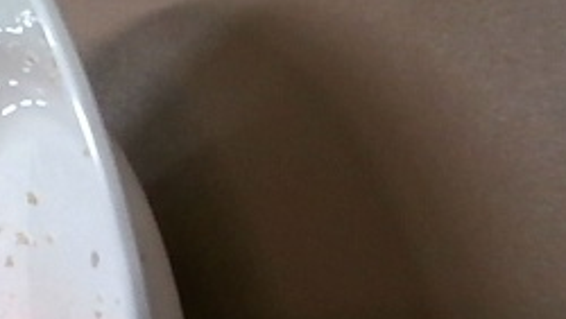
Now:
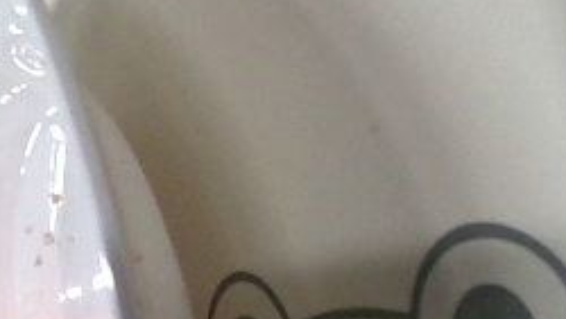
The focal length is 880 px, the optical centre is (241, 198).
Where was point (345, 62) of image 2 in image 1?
out of view
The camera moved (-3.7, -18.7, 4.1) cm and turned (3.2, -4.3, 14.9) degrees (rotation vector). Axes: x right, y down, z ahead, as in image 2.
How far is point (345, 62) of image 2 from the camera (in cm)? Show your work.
Same point in image 1: out of view, so can't triangulate
Depth ~ 16.3 cm
